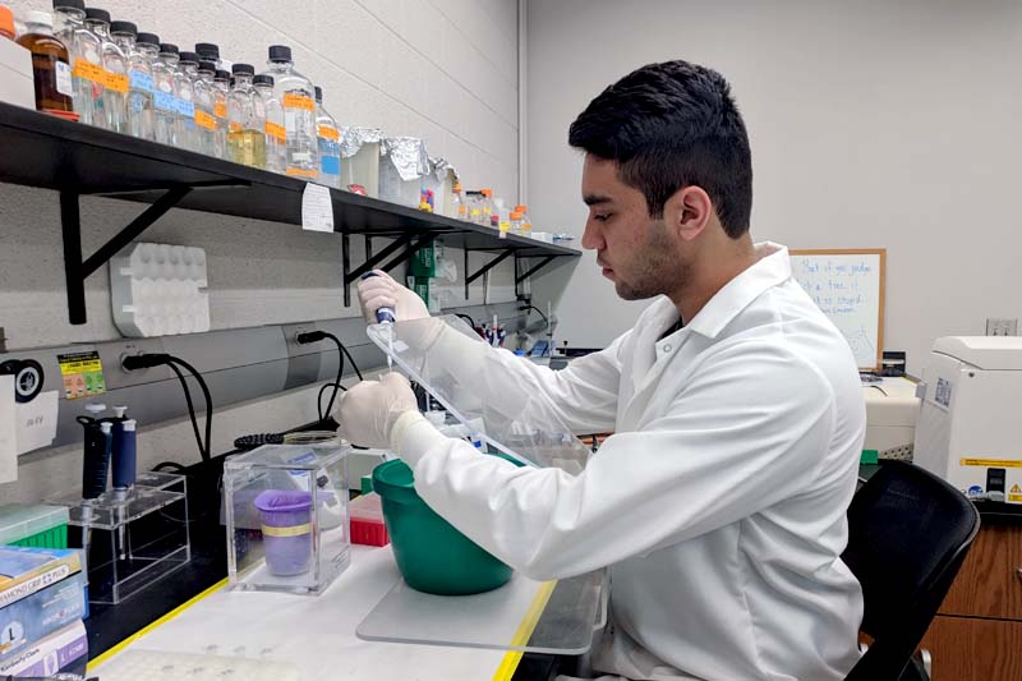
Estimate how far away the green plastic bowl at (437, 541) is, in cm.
96.7
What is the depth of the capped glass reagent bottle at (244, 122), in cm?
114.5
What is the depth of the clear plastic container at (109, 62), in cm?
87.4
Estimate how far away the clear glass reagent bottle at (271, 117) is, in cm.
117.9
